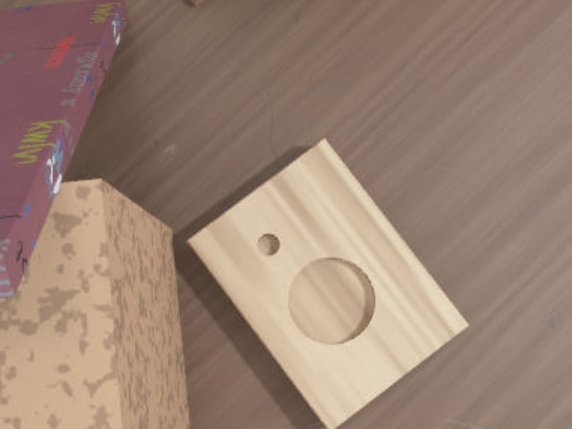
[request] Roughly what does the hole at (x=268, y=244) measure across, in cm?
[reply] 0.7
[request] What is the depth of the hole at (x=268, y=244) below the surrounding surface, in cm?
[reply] 0.4
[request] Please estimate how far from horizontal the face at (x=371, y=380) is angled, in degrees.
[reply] 0
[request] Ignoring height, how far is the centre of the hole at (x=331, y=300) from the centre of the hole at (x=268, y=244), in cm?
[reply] 2.6
